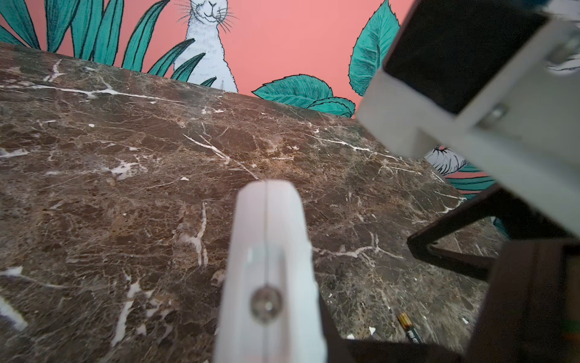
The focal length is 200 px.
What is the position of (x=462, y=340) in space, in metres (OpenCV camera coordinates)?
(0.208, 0.180, 0.237)

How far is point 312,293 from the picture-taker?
62mm

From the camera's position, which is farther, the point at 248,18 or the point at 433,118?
the point at 248,18

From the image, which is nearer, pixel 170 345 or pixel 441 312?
pixel 170 345

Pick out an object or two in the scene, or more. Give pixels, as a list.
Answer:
- remote [267,239]

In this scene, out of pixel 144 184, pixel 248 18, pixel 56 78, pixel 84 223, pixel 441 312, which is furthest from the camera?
pixel 248 18

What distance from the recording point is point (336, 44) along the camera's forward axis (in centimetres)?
50.4

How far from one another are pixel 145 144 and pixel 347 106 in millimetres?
554

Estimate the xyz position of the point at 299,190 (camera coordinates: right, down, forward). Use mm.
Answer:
(23, 22, 315)

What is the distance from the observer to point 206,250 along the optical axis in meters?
0.20

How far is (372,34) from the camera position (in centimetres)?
51.7

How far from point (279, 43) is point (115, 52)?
0.32 m

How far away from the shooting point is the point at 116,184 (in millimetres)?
218

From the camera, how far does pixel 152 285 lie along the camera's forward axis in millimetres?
170

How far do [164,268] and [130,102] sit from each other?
25.9cm

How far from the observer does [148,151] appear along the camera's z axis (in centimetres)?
26.2

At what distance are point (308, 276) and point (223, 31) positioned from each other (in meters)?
0.48

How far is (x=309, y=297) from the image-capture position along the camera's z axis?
60 mm
